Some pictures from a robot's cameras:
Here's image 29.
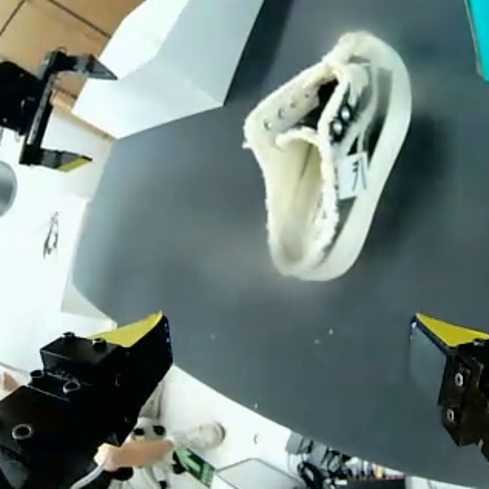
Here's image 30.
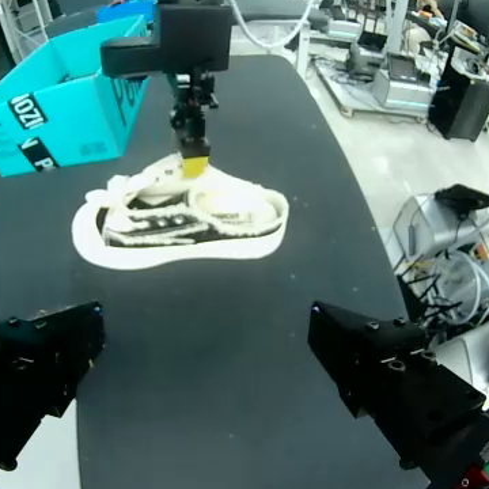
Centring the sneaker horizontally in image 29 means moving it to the left.
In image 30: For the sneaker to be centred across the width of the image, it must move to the right.
